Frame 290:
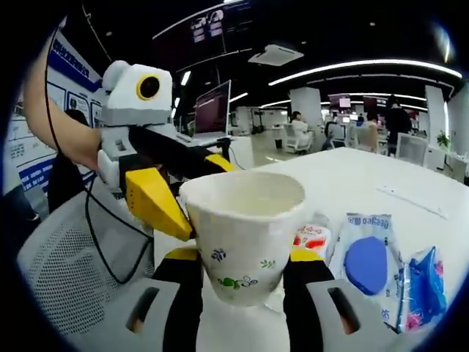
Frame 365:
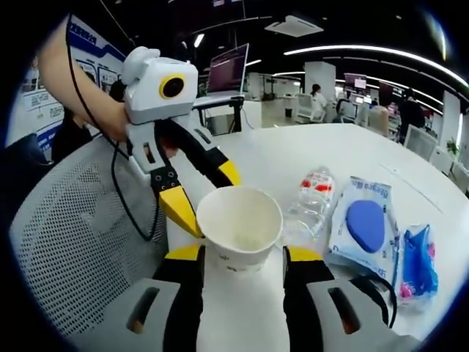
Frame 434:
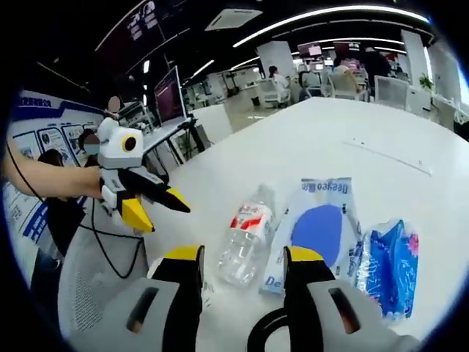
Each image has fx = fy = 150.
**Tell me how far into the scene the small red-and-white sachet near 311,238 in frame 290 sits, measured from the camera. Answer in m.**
0.162 m

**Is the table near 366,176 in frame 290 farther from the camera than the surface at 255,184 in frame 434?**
Yes

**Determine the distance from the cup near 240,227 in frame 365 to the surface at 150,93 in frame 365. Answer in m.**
0.153 m

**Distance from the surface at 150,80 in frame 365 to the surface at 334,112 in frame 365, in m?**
3.598 m

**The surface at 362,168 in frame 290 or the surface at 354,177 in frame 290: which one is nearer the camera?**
The surface at 354,177 in frame 290

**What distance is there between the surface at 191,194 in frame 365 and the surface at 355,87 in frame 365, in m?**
3.736 m

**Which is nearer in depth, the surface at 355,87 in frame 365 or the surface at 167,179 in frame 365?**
The surface at 167,179 in frame 365

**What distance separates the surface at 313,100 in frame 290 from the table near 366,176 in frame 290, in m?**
5.809 m

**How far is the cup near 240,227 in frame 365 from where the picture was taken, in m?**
0.140 m

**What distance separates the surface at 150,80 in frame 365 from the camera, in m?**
0.100 m

